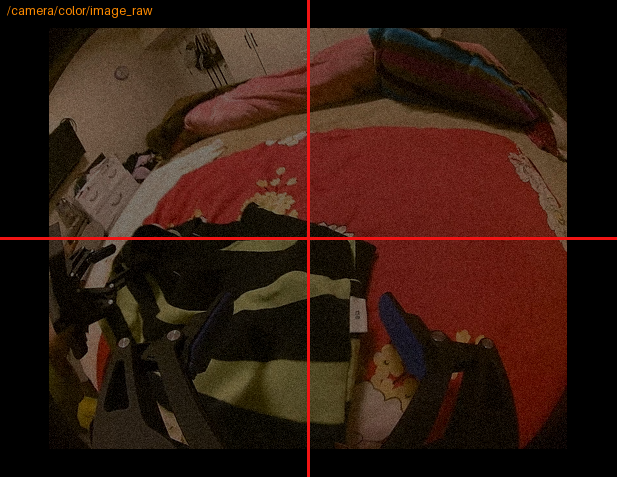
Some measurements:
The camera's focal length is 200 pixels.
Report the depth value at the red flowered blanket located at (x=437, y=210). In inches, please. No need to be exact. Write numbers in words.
eight inches

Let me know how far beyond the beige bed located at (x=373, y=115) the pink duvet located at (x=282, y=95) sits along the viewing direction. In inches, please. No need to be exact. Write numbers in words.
four inches

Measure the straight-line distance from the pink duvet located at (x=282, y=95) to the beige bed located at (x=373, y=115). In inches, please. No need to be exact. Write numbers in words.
twelve inches

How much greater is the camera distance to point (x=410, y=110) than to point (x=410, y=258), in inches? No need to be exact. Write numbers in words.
nine inches

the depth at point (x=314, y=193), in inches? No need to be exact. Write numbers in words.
ten inches

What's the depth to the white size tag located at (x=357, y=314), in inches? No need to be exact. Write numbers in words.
five inches

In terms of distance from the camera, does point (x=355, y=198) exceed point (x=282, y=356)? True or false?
true

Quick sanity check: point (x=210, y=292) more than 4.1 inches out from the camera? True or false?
true

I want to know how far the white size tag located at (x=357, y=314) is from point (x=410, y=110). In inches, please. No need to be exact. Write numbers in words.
twenty-one inches

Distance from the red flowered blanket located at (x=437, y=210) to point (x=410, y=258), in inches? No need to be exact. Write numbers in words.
three inches

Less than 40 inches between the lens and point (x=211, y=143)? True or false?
true

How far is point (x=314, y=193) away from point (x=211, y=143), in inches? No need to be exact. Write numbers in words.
twenty-five inches

